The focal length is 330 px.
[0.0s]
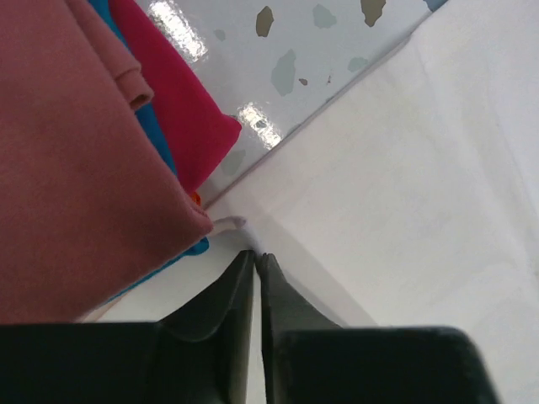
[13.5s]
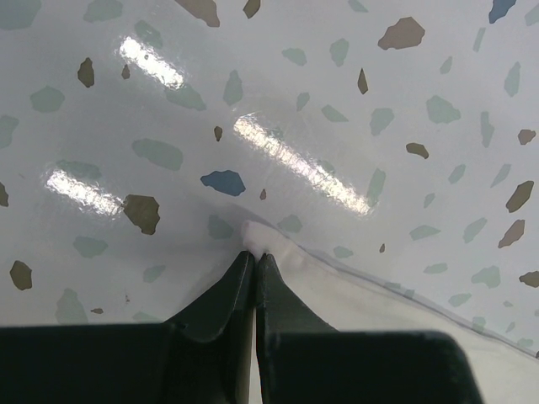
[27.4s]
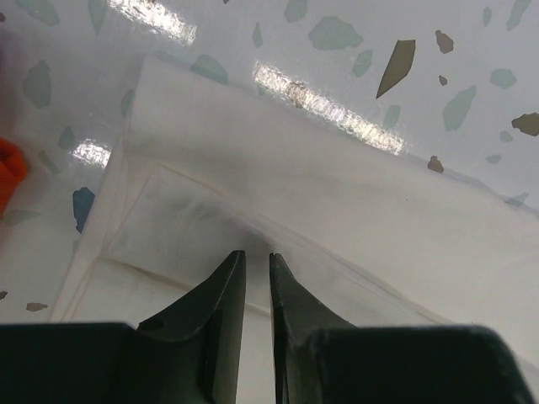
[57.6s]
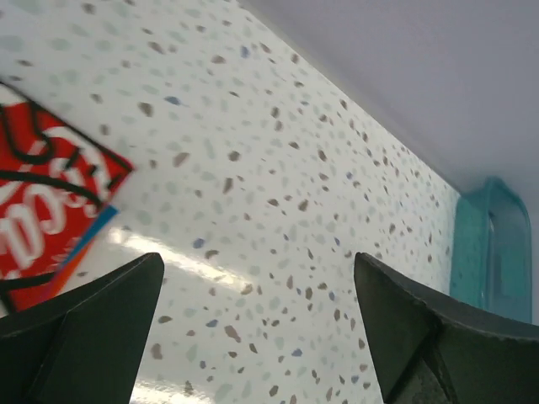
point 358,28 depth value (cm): 51.9
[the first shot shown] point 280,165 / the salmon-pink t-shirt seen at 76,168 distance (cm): 11.9
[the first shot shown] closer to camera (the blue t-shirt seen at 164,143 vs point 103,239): point 103,239
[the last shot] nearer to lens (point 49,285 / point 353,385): point 49,285
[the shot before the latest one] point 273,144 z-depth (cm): 14.3
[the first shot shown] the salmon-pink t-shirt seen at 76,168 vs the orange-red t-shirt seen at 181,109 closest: salmon-pink t-shirt
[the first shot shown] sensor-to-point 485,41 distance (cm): 19.0
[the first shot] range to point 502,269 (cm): 25.0
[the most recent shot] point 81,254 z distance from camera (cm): 33.3
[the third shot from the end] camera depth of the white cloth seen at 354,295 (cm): 17.9
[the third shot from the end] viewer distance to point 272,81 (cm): 14.0
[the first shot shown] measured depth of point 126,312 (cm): 19.1
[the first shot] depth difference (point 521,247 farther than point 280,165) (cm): 6.2
